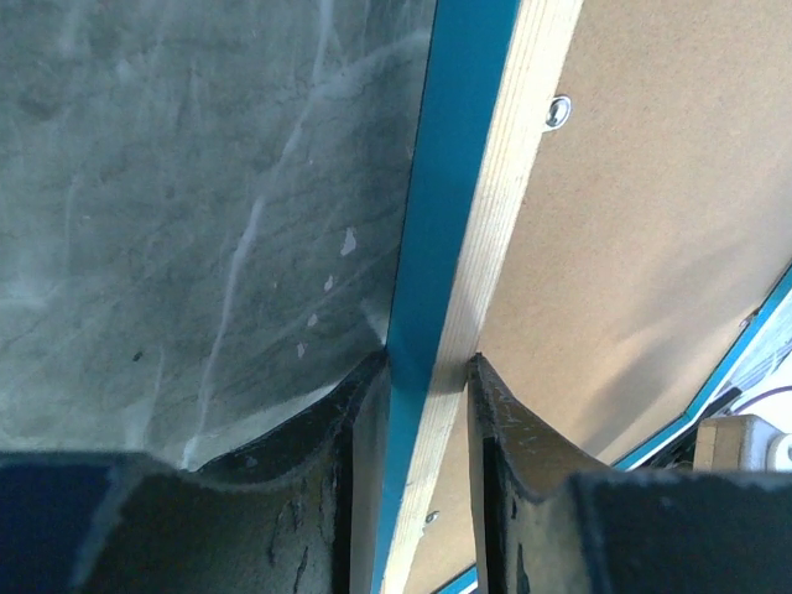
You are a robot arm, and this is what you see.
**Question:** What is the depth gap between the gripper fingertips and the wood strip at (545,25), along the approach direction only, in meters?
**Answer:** 0.015

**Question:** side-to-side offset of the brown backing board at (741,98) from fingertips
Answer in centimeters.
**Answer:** right 11.1

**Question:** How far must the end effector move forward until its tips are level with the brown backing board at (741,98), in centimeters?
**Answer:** 9.9

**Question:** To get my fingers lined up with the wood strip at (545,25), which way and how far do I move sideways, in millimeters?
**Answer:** right 22

